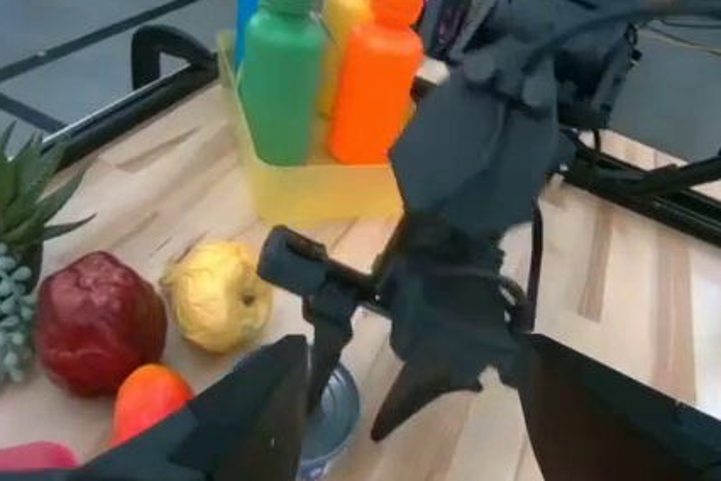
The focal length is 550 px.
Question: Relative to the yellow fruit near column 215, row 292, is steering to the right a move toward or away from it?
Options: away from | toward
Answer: away from

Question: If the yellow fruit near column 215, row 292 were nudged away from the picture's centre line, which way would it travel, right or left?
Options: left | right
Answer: left

